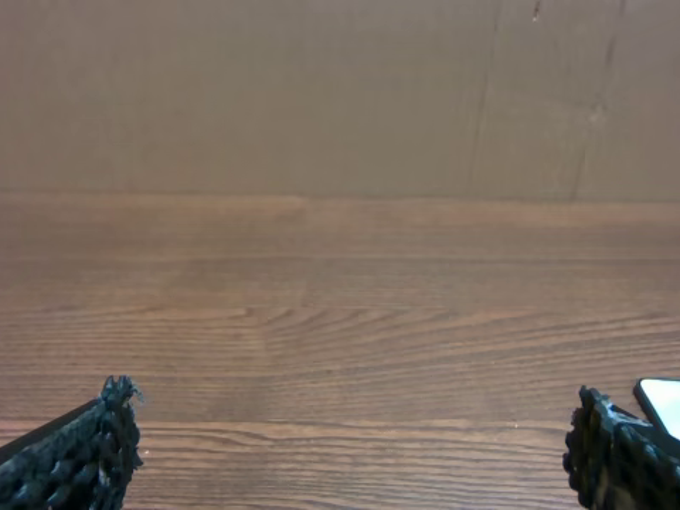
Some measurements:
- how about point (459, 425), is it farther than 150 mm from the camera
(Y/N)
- Y
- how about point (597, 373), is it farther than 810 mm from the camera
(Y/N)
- N
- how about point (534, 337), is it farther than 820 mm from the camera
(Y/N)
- N
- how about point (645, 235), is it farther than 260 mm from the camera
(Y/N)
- Y
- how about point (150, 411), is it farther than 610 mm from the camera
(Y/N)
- N
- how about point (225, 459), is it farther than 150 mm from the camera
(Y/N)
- Y
